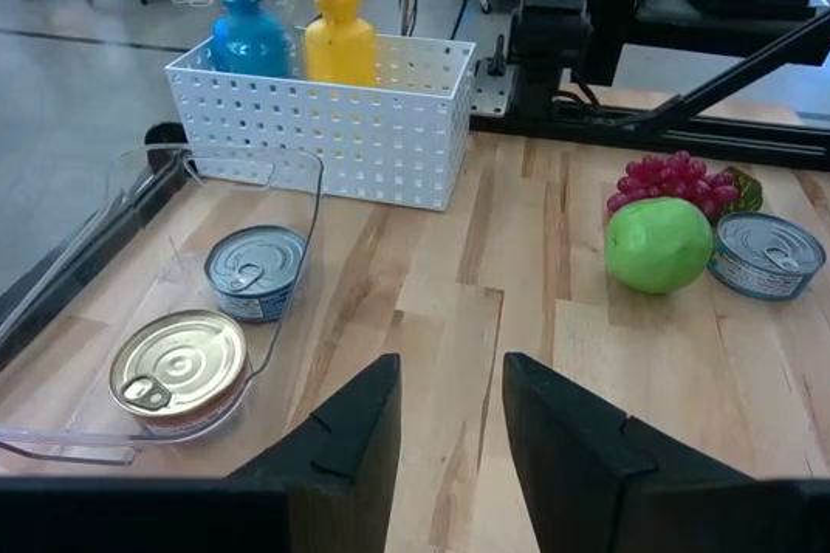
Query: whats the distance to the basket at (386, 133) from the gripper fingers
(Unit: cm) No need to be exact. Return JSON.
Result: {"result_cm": 39}
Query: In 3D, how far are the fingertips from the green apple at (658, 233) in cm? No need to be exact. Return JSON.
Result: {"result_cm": 34}
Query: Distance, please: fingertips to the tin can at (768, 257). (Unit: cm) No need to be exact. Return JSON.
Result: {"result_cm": 43}
